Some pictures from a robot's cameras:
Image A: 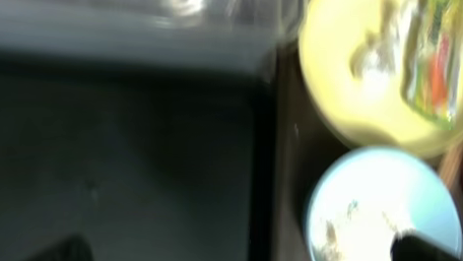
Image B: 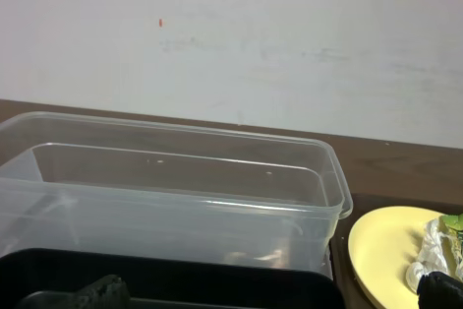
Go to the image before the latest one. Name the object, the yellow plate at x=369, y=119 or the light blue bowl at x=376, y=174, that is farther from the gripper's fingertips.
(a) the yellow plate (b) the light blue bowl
a
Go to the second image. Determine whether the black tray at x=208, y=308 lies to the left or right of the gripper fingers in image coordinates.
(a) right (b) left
b
